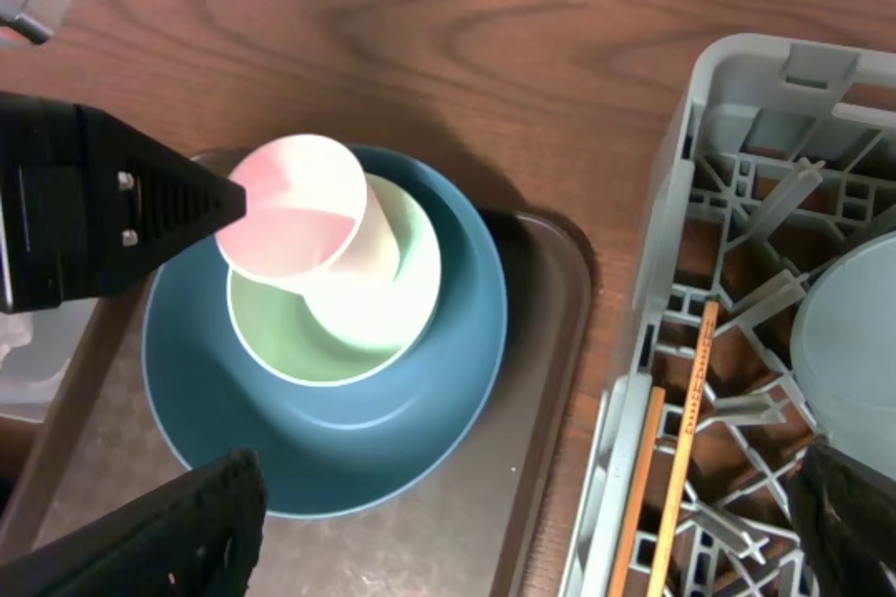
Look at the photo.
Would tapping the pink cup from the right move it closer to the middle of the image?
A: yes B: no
B
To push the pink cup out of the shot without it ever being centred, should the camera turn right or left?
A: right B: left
A
